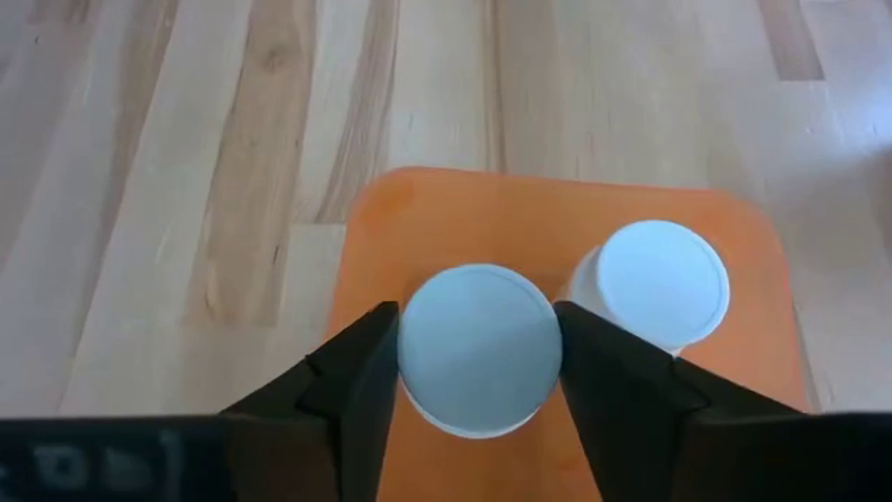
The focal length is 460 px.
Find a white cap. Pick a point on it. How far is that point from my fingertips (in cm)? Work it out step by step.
Where the fingertips would meet: at (487, 326), depth ≈ 10.9 cm
White cap: at (478, 347), depth ≈ 9.6 cm
Ahead = object depth - fingertip depth = 9.6 - 10.9 = -1.3 cm
Right of the fingertips ≈ -0.3 cm
Down from the fingertips ≈ 0.2 cm
Straight-line distance = √(ahead² + right² + down²) = √((-1.3)² + (-0.3)² + 0.2²) = 1.3 cm
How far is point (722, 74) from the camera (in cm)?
23.1
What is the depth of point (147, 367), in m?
0.192
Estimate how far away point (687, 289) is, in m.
0.120
